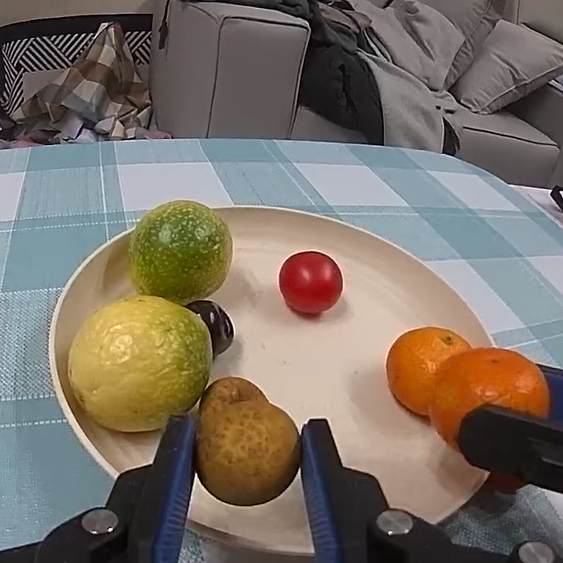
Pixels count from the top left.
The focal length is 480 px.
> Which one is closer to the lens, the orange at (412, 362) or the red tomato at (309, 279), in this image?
orange
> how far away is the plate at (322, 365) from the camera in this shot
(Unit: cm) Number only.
20.6
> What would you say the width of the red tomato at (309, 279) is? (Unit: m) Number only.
0.030
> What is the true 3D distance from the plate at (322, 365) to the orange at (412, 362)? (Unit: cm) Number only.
4.2
